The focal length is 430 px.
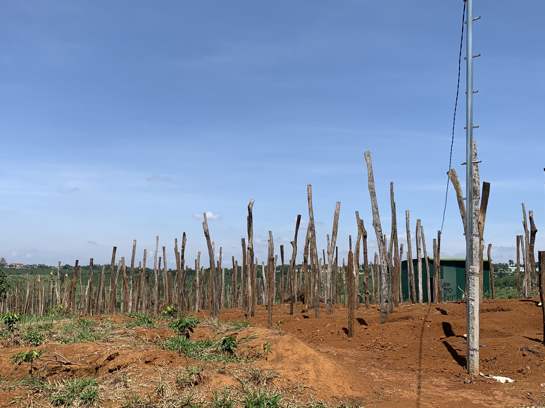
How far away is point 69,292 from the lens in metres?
16.9

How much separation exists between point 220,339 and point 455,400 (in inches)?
163

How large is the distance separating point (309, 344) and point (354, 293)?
152cm

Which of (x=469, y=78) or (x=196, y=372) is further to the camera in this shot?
(x=469, y=78)

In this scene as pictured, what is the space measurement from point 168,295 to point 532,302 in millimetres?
10532

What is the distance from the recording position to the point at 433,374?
7129 millimetres

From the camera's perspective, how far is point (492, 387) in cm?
638

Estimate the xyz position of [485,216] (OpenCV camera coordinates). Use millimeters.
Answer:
(4266, 241, 8641)

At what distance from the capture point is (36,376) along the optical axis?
19.0 feet

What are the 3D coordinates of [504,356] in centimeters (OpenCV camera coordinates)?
(390, 256, 725)

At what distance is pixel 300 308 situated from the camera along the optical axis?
14.9 metres

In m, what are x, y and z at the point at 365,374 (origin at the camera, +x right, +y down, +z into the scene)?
(1.51, 2.79, 7.02)

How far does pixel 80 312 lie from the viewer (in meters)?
13.4

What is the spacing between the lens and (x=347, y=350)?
866 cm

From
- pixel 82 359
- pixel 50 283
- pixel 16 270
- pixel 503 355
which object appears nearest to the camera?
pixel 82 359

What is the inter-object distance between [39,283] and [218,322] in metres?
13.0

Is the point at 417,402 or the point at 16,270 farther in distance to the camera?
the point at 16,270

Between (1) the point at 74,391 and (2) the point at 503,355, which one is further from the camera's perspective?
(2) the point at 503,355

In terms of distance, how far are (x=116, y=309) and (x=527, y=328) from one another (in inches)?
573

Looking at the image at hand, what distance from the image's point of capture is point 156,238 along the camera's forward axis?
50.1 ft

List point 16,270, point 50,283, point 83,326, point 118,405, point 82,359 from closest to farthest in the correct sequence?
point 118,405
point 82,359
point 83,326
point 50,283
point 16,270

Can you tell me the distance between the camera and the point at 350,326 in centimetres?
927

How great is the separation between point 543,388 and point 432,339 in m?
2.39
